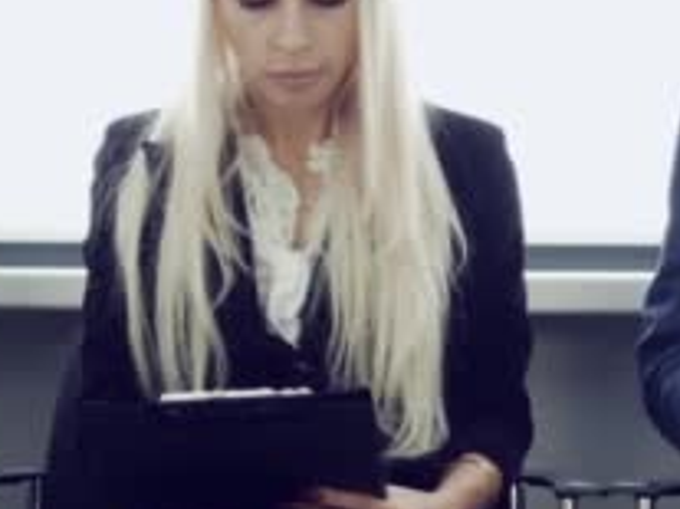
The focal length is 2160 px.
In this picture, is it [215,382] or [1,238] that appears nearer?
[215,382]

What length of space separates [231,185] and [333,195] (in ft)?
0.37

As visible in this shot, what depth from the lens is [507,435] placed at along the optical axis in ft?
7.66

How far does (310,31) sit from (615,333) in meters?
0.72

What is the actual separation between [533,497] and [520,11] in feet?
2.17

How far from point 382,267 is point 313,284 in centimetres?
8

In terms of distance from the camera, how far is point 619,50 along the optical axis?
2.93m

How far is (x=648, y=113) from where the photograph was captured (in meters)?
2.93

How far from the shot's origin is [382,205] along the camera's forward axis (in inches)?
91.2

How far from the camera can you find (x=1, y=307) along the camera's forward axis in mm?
2825

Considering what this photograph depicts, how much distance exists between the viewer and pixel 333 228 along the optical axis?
2323 mm

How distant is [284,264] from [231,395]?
0.44 metres

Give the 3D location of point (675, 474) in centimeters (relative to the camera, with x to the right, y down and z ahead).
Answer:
(44, 29, 281)

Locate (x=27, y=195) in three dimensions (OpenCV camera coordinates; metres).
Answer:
(-0.43, -0.08, 3.02)

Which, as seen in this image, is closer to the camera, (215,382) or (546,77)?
(215,382)

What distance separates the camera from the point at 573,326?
280 centimetres

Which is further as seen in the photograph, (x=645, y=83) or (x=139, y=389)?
(x=645, y=83)

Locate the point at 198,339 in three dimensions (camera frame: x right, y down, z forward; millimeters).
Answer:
(-146, 88, 2271)

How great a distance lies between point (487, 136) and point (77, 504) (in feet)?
2.02

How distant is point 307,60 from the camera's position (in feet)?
7.54

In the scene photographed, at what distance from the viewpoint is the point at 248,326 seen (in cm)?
229
